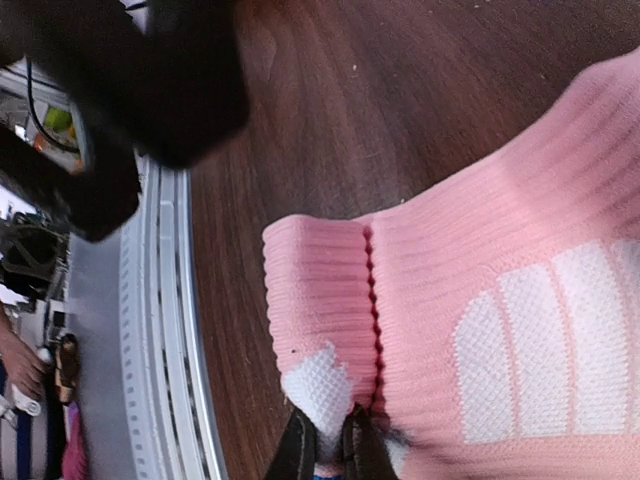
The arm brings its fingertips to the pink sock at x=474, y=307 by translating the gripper 3 centimetres to the right, 4 centimetres up and 0 centimetres forward.
